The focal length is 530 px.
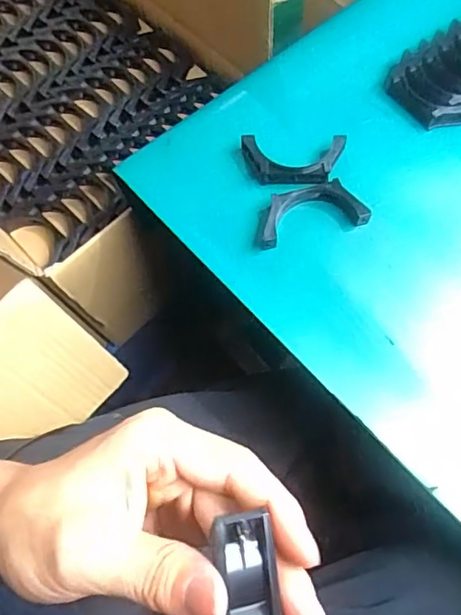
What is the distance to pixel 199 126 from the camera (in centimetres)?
50.0

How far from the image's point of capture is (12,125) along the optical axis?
612 mm

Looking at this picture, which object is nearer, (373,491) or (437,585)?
(437,585)

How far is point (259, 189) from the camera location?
18.34 inches

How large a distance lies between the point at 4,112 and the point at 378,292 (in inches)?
18.55

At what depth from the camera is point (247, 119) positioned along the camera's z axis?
494mm

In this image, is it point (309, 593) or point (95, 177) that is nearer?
point (309, 593)

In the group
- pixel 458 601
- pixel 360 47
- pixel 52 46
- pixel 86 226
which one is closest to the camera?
pixel 458 601

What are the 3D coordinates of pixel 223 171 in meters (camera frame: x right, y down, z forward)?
(-0.006, -0.124, 0.477)

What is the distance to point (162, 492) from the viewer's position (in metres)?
0.224

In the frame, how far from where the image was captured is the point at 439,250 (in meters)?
0.445

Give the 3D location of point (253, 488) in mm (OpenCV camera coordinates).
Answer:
(9, 66, 205)

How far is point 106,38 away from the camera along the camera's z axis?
650mm

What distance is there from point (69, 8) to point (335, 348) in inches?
21.64

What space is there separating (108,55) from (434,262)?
45.7 cm

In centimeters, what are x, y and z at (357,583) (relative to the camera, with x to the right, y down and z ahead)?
(9.7, 20.7, 41.9)

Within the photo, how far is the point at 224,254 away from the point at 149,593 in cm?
29.6

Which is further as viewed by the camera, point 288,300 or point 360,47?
point 360,47

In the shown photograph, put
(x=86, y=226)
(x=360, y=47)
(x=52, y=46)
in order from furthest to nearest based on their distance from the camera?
(x=52, y=46) > (x=86, y=226) > (x=360, y=47)

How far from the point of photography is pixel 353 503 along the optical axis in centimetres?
58.6

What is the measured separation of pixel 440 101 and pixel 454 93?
1.8 cm

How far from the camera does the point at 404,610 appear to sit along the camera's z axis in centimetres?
39.0

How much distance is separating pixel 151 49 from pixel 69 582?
0.599m
